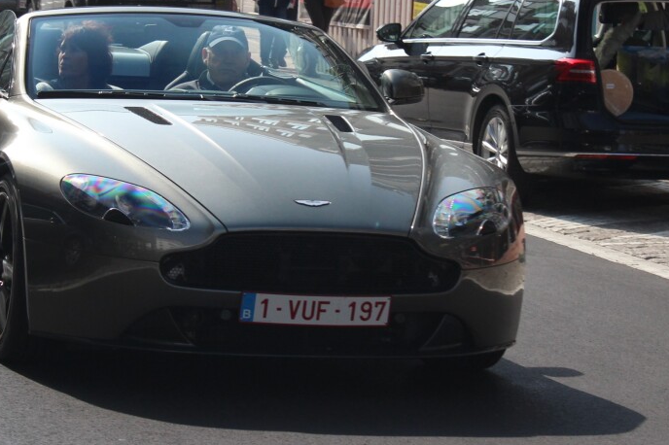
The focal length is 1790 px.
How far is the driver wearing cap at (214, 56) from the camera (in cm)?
744.9
